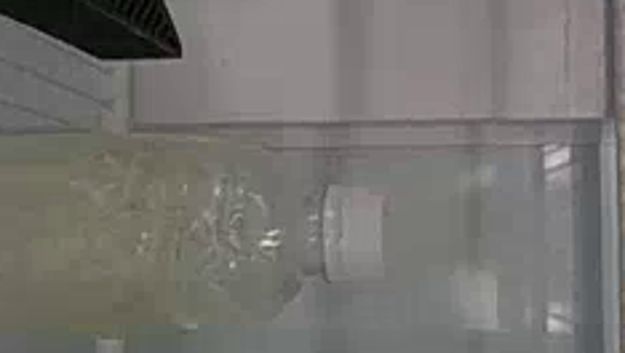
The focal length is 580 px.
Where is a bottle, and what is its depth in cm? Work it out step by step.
Location: (97, 233)
Edges: (144, 326), (149, 141)
Size in the image = sqrt((149 - 144)**2 + (326 - 141)**2) = 185 px
True size ~ 5.3 cm
Distance from the camera = focal length * true size / size in the image = 580 * 5.3 / 185 = 16.6 cm
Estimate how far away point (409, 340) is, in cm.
33.6
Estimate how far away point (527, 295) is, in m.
0.333
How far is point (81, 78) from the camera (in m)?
0.319
